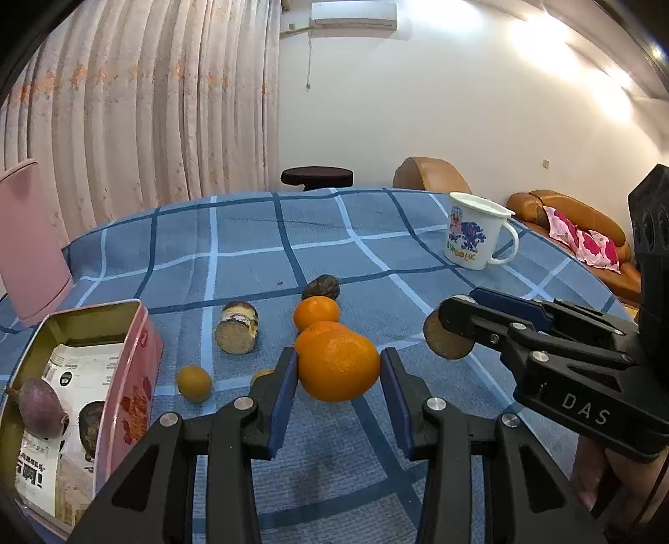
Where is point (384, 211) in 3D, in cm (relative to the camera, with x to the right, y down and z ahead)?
(8.3, -13.4, 43.0)

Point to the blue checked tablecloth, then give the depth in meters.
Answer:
(251, 234), 0.362 meters

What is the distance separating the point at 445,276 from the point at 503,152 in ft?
8.85

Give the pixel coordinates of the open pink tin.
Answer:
[121, 368]

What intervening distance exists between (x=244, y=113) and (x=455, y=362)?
2230 millimetres

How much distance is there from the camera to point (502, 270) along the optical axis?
1.126 ft

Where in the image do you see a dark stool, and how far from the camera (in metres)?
(317, 177), 1.918 metres

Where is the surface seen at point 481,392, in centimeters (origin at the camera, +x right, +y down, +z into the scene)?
(11.5, 8.2, 16.9)

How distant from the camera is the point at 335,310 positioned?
214 millimetres

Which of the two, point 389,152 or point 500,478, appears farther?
point 389,152

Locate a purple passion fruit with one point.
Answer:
[40,408]

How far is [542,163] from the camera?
1.93 m

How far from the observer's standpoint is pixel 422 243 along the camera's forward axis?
400 mm

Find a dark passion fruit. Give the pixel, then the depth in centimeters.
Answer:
(321, 287), 24.1 centimeters

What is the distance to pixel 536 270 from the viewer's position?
1.025 feet

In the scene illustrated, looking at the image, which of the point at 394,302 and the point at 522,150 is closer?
the point at 394,302

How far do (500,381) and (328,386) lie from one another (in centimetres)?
15.8

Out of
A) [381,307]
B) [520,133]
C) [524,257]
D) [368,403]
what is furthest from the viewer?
[520,133]

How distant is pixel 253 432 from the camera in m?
0.07

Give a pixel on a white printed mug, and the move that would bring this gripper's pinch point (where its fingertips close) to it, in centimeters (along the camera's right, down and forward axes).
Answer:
[477,237], offset (19.5, -10.6, 18.5)

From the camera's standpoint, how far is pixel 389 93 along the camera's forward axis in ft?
6.27

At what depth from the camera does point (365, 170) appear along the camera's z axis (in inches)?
93.85

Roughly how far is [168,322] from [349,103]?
2579mm
